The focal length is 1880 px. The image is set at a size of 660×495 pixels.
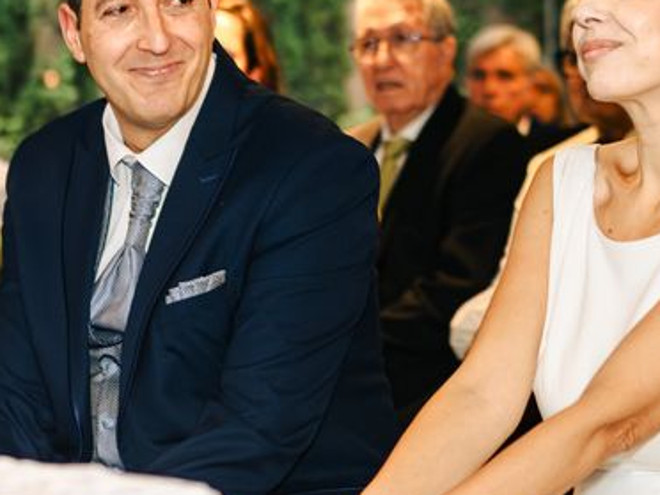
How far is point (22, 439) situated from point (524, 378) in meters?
0.81

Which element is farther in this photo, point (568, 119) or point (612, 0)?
point (568, 119)

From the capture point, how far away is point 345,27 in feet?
34.8

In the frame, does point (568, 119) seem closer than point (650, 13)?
No

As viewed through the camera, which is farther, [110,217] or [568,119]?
[568,119]

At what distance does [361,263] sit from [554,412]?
0.39 metres

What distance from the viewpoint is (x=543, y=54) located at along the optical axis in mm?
11315

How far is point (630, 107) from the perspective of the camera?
9.73ft

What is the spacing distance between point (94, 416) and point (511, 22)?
8400mm

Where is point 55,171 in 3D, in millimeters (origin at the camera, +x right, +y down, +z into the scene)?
(-460, -128, 3163)

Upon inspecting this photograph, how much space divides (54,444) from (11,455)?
8 cm

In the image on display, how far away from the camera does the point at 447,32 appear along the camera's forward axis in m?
6.10

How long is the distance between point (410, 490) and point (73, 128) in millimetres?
927

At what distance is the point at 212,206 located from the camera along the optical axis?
2.93 meters

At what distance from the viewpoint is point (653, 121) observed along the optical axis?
9.68 ft

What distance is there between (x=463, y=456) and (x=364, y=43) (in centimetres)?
338

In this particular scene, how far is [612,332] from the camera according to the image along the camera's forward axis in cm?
292

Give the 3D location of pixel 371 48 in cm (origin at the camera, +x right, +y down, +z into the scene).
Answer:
(13, -64, 605)

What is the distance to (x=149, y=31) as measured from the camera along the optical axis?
119 inches

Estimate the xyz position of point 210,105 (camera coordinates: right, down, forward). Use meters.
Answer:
(-0.20, -0.23, 3.07)

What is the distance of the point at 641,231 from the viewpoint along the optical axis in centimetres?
297
